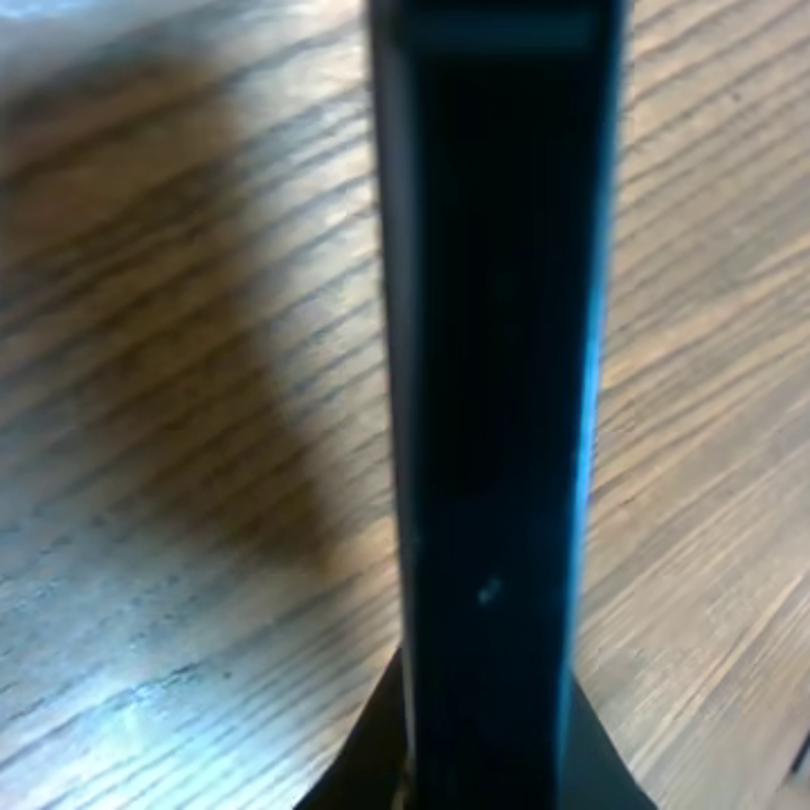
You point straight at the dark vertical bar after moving 0.1 cm right and 7.1 cm up.
